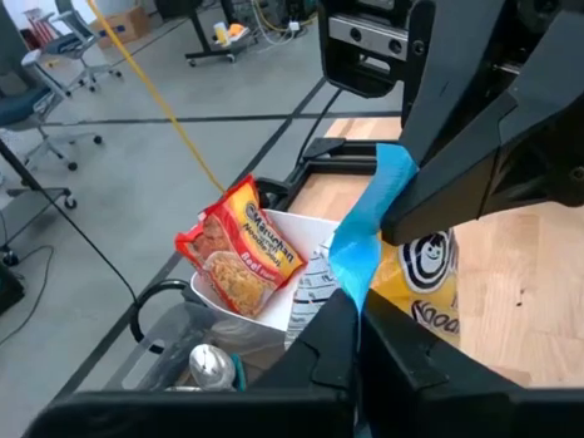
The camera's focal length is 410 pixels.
[request] Tell me how wide the packet at (234, 246) is. I need it in mm.
[reply] About 123 millimeters, judging by the image.
